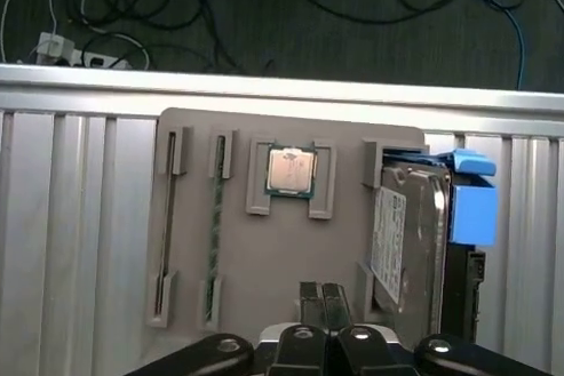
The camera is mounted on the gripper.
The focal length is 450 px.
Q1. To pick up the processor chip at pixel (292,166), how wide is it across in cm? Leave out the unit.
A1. 3.4

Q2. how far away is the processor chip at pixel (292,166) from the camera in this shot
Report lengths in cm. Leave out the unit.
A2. 33.8

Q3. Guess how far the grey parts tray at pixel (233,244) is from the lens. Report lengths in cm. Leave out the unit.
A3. 34.6

